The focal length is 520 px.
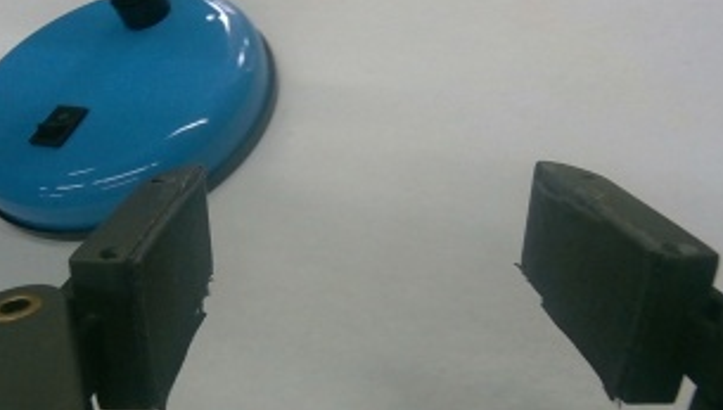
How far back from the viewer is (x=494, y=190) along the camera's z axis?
0.618 feet

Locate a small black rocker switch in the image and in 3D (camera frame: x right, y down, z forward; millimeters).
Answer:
(58, 126), at (-120, -31, 197)

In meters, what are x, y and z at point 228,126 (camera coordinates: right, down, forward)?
(-0.052, -0.031, 0.200)

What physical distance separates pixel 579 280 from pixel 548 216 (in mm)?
13

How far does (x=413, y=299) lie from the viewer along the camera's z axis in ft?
0.548

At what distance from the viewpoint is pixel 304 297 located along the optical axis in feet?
0.562

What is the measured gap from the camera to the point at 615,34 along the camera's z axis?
0.758 ft

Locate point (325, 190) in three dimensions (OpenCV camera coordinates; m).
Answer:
(-0.014, -0.005, 0.197)

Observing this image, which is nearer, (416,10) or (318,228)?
(318,228)

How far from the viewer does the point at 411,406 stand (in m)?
0.148

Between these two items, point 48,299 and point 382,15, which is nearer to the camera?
point 48,299

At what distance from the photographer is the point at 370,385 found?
153 mm

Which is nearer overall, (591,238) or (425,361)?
(591,238)

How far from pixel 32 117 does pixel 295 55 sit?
11.8 centimetres

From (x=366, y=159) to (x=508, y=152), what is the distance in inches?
2.12

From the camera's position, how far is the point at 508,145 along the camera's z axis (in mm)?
200

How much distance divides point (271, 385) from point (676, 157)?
6.29 inches

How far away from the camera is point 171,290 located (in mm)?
79
